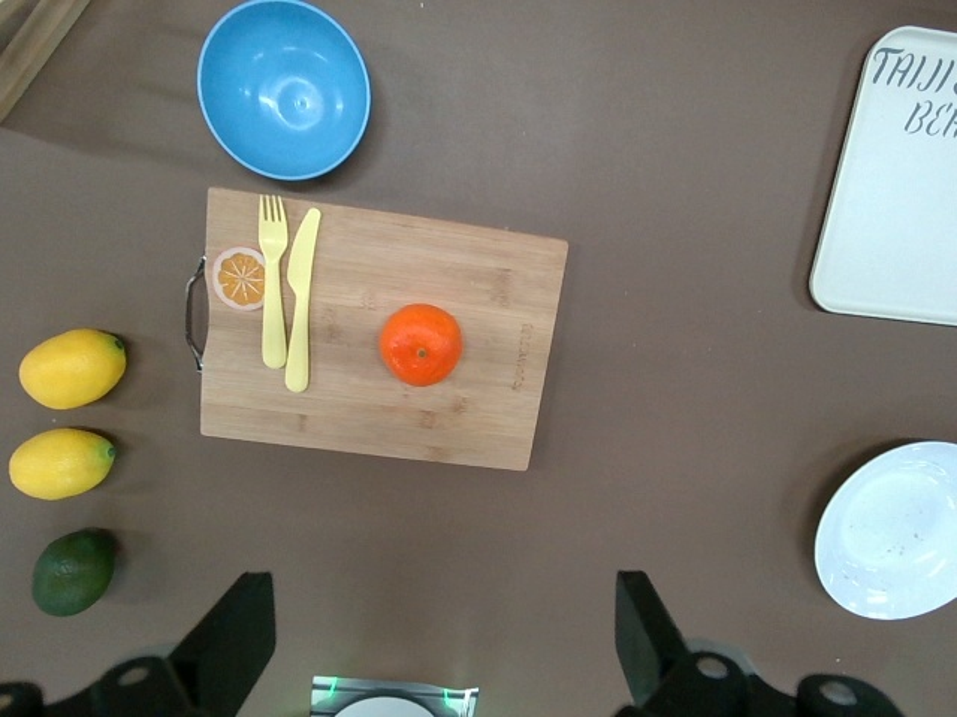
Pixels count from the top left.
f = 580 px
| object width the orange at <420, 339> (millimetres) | 71 |
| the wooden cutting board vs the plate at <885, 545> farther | plate |
